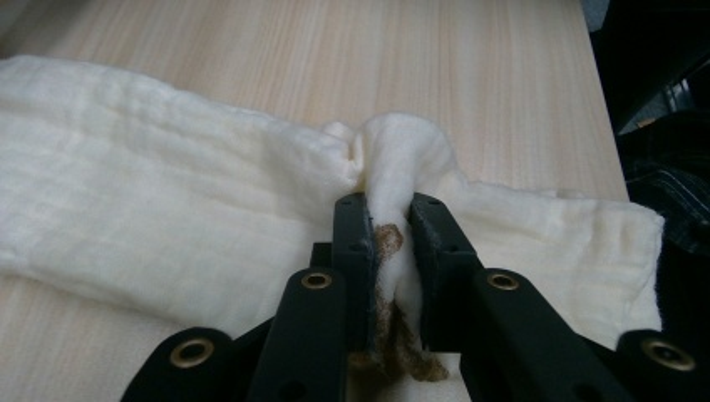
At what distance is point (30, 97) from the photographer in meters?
0.11

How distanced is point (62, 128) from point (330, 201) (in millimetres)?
86

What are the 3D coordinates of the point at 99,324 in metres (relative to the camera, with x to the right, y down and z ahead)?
(-0.075, 0.036, 0.106)

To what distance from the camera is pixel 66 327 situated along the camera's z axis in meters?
0.10

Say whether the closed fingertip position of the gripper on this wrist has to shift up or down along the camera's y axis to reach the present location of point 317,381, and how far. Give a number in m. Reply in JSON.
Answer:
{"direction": "down", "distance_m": 0.017}

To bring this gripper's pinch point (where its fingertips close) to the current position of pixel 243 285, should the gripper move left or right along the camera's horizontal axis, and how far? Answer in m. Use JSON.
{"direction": "left", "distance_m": 0.038}

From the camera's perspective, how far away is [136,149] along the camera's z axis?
0.362 feet

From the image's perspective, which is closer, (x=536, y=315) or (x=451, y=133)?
(x=536, y=315)

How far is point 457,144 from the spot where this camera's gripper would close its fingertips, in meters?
0.06

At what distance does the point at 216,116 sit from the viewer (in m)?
0.12

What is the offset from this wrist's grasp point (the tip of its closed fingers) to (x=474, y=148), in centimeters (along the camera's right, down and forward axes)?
(3.9, -2.9, 3.4)

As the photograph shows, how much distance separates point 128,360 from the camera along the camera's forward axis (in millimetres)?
103

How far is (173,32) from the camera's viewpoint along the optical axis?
0.16 meters

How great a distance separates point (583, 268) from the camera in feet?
0.36

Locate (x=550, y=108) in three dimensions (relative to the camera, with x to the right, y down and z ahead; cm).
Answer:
(8.7, -4.2, 16.2)

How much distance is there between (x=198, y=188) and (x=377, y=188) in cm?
5.2

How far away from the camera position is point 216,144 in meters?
0.11

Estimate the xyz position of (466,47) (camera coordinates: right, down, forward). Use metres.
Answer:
(0.053, -0.073, 0.172)

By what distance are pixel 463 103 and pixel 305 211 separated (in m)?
0.09

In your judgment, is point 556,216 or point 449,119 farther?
point 449,119

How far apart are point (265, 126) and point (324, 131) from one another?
19 millimetres

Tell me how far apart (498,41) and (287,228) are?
14.4 centimetres

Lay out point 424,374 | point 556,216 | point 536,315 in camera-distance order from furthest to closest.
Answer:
point 556,216, point 424,374, point 536,315

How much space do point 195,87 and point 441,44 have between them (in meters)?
0.11

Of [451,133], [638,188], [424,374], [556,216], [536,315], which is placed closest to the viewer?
[536,315]

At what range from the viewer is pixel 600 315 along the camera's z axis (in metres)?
0.10
